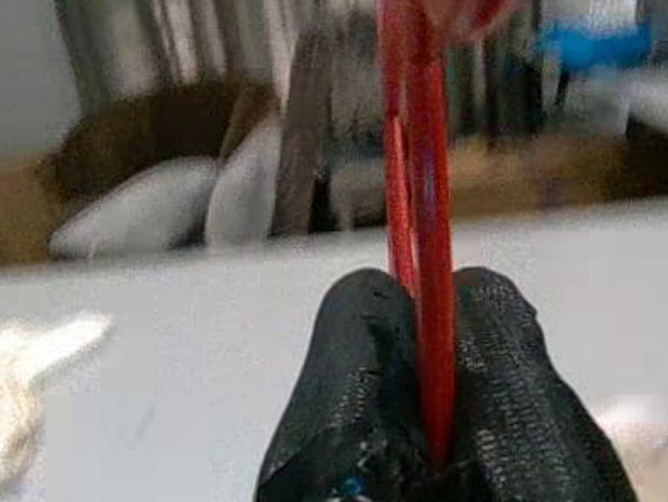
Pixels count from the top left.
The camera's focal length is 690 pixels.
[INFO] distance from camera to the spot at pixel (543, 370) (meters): 0.069
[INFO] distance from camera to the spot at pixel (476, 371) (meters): 0.068
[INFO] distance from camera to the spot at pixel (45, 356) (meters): 0.489
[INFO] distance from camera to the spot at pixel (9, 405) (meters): 0.429
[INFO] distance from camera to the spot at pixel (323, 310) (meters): 0.084
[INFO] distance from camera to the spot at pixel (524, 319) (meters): 0.078
